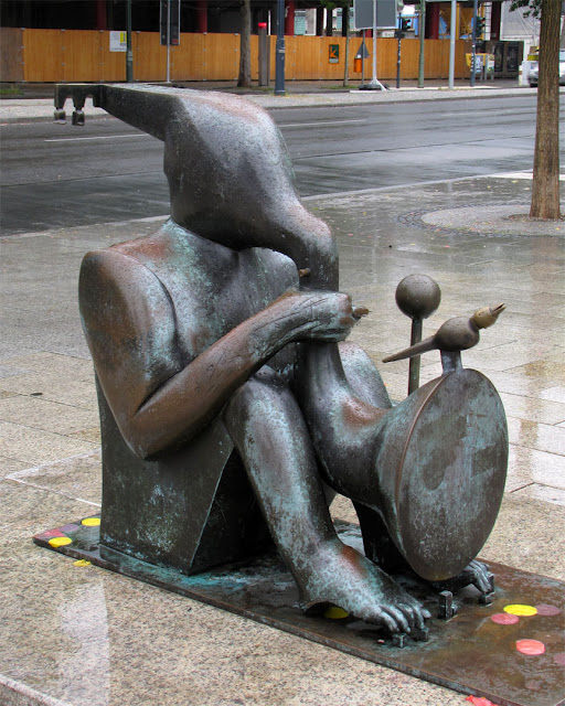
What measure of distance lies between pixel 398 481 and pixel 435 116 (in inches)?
980

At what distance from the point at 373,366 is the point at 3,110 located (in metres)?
23.2

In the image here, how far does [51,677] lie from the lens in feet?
9.07

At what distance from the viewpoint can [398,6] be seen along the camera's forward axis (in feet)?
126

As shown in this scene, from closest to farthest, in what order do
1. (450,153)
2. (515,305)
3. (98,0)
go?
(515,305) → (450,153) → (98,0)

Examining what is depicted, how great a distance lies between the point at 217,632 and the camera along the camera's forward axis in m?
2.98

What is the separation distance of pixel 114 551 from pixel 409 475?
3.73 ft

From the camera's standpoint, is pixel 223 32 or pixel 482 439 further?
pixel 223 32

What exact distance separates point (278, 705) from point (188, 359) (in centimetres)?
103

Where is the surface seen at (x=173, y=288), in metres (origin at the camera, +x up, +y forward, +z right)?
(0.19, 3.20, -0.31)

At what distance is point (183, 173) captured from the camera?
10.5ft

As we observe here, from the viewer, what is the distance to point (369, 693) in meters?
2.68

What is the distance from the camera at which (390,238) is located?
35.1 ft

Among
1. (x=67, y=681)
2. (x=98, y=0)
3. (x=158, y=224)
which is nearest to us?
(x=67, y=681)

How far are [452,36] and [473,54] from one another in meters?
3.65

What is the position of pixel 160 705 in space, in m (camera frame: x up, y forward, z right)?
(-0.84, 2.63, -0.29)

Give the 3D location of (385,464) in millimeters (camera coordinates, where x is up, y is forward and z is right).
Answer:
(-291, 2871, 268)

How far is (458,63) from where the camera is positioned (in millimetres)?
53250

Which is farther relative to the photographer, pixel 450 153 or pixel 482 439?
pixel 450 153

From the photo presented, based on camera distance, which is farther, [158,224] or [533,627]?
[158,224]

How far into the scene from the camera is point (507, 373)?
5938 millimetres

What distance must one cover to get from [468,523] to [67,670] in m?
1.11

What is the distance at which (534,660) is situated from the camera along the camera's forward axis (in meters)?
2.80
